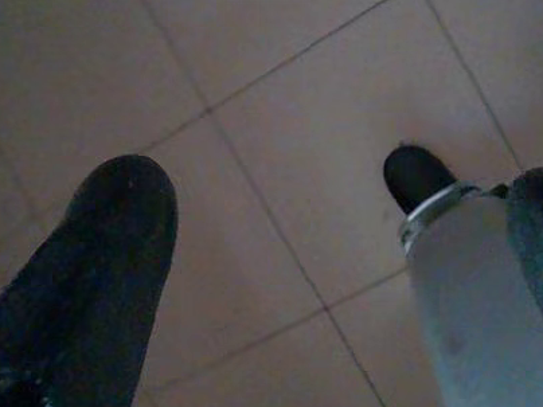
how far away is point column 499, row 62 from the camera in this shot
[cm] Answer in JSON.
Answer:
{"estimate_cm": 57.8}
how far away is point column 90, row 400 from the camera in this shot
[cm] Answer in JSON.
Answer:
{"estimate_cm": 6.8}
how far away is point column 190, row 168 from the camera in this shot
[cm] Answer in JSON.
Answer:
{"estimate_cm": 72.7}
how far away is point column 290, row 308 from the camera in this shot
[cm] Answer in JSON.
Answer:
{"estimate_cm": 72.2}
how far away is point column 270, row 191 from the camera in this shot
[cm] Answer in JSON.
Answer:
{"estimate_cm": 69.9}
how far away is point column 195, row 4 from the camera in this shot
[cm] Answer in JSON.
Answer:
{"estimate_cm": 67.5}
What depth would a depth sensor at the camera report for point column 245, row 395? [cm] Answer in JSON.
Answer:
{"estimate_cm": 77.4}
